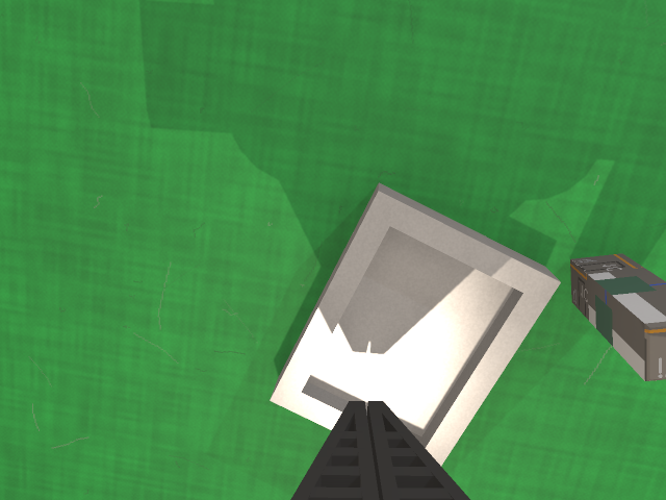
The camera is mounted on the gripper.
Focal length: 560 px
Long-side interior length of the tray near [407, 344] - 62 mm
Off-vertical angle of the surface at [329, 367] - 90°
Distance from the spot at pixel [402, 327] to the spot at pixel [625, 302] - 66 mm
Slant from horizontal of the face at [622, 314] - 90°
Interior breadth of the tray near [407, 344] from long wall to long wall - 44 mm
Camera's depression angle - 74°
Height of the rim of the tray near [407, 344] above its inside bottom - 8 mm
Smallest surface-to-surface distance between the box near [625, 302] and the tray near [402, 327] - 7 mm
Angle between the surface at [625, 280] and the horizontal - 90°
